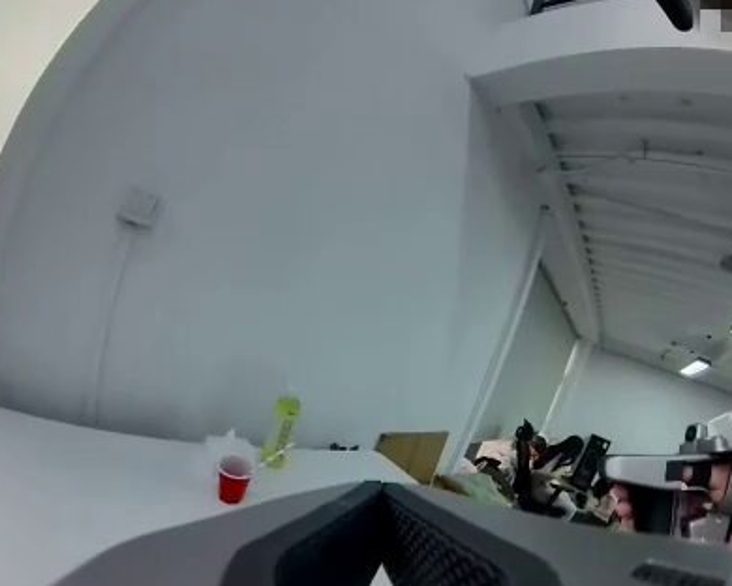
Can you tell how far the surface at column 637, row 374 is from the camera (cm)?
I'd say 387.2 cm.
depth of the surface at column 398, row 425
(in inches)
It's about 48.3 in away.
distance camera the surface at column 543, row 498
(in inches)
I'd estimate 76.5 in.
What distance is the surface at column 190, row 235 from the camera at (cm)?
63.2 cm.
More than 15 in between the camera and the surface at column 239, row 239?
yes
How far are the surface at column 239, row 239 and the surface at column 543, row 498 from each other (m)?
~3.124 m
